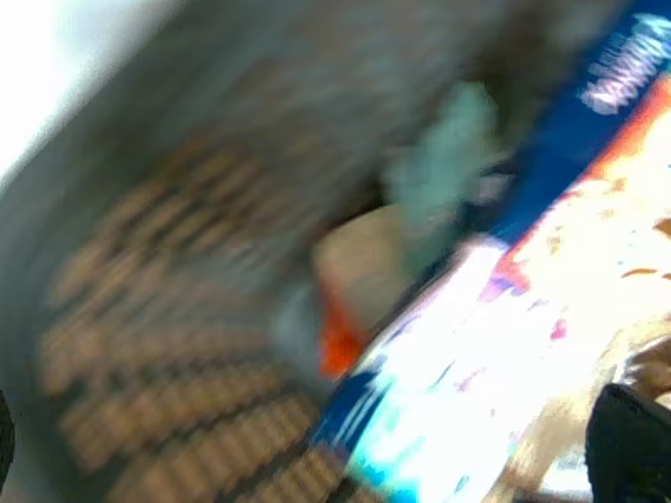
- The gripper needs to line up with the cream snack bag at column 478, row 352; what side-to-side move does that take? Reply in plain English.
- 0.093 m to the right, approximately.
- i need the depth for the cream snack bag at column 478, row 352
Reply in plain English.
- Roughly 0.239 m.
